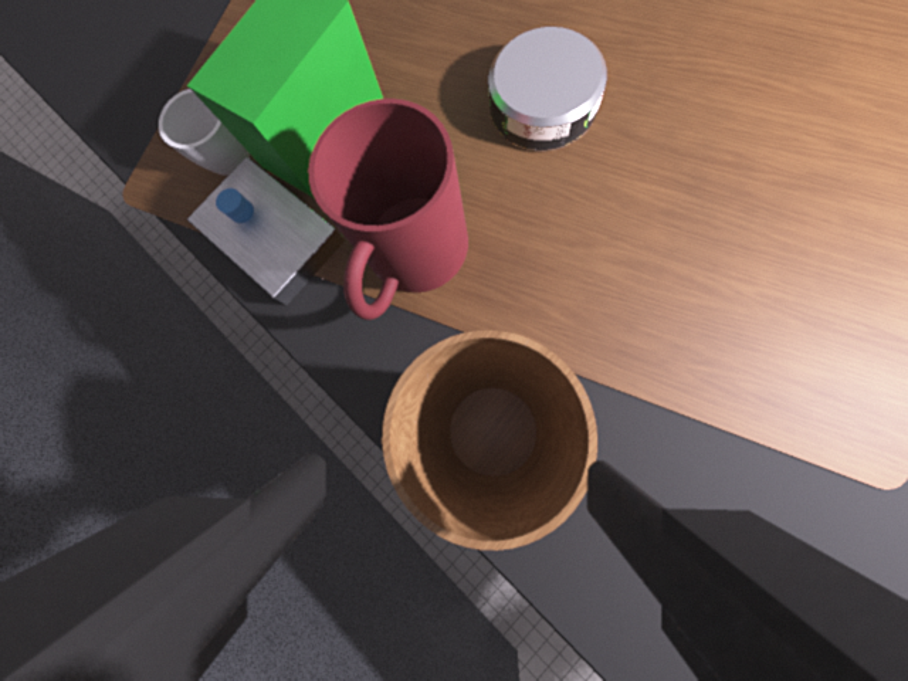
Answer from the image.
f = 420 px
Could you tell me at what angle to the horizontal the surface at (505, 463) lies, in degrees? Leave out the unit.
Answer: 0
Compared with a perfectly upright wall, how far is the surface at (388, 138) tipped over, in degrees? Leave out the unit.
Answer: 0
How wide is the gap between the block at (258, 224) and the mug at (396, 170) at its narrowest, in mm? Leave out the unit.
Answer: 19
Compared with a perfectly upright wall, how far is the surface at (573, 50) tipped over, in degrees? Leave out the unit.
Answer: 90
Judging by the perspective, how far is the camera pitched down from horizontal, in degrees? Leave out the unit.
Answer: 77
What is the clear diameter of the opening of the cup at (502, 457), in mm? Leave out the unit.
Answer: 80
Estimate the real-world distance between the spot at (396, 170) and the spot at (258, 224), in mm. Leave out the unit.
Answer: 117
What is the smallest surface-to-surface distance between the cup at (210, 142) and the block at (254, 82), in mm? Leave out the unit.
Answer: 7
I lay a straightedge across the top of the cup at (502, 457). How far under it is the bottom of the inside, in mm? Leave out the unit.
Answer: 121
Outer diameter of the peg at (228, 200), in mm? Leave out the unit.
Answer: 20
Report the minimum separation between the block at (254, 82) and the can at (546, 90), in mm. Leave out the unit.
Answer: 89
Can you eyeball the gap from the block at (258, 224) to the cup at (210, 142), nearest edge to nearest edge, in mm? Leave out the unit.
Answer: 10
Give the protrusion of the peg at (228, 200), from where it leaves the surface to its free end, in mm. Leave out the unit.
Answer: 17
